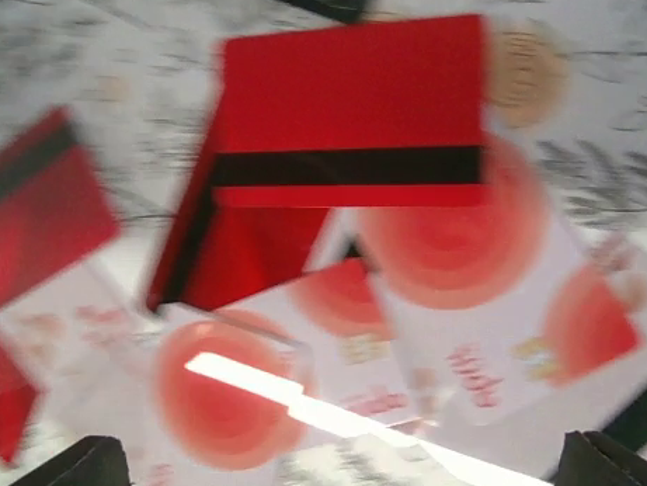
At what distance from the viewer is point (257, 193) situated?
19.6cm

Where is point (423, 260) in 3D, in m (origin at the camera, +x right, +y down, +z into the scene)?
(0.030, 0.005, 0.180)

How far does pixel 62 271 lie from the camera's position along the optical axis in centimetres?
22.9

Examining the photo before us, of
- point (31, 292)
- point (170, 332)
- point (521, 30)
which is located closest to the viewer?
point (521, 30)

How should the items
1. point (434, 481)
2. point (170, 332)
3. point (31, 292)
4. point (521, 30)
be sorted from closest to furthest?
point (521, 30)
point (434, 481)
point (170, 332)
point (31, 292)

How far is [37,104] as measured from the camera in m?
0.23

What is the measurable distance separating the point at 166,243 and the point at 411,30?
0.355 feet

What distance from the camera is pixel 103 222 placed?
0.722ft

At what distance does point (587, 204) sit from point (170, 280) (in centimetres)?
13.7

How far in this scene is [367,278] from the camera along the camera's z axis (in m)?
0.19

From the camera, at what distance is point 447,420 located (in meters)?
0.18

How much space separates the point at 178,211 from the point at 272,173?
39 millimetres

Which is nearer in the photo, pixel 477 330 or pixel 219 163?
pixel 477 330

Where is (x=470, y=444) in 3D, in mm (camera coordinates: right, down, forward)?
(45, 61, 181)

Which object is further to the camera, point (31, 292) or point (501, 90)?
point (31, 292)

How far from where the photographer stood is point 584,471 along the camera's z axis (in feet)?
0.29

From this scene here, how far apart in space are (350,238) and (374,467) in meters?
0.07

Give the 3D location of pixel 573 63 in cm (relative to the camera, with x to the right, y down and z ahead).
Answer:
(6.7, -4.8, 16.1)

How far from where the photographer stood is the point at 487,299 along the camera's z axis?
175mm

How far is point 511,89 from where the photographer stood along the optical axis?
16.7 cm

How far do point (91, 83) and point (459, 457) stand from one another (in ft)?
0.58

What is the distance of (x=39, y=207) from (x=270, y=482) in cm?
13.3

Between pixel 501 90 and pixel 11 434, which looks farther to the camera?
pixel 11 434
